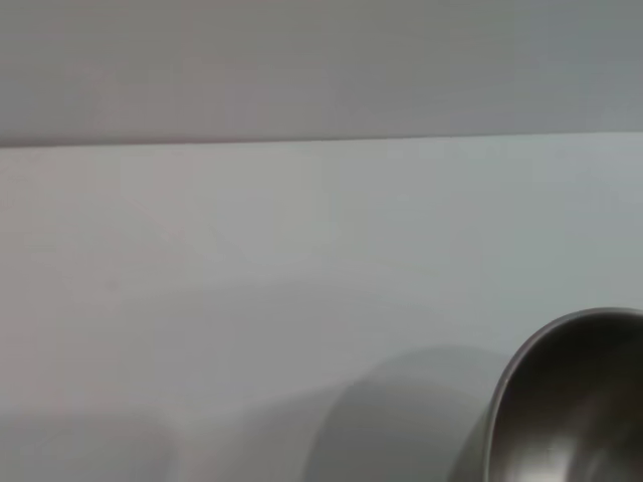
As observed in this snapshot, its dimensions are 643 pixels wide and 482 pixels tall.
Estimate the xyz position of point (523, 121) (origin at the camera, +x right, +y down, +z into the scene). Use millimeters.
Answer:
(156, -92, 460)

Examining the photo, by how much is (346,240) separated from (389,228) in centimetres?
3.2

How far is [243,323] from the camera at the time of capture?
0.320 m

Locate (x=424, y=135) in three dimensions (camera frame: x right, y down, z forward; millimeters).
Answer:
(81, -81, 454)

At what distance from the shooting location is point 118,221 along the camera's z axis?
0.344 metres

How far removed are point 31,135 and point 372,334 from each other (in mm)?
227

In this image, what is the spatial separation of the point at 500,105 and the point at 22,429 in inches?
14.15

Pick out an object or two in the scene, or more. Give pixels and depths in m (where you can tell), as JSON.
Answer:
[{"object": "white tabletop", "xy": [301, 250], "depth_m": 0.361}, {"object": "bowl", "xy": [573, 402]}]

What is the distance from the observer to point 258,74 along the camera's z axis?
37.0 cm

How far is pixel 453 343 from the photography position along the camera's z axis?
335 millimetres

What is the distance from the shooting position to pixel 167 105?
0.369 metres

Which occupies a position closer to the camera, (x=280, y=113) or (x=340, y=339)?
(x=340, y=339)

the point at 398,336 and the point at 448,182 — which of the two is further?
the point at 448,182

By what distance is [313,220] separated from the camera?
37.9cm

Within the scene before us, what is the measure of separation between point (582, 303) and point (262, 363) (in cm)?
20.1

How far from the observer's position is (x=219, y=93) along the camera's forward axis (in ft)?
1.224

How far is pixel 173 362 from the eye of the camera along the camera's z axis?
0.976ft
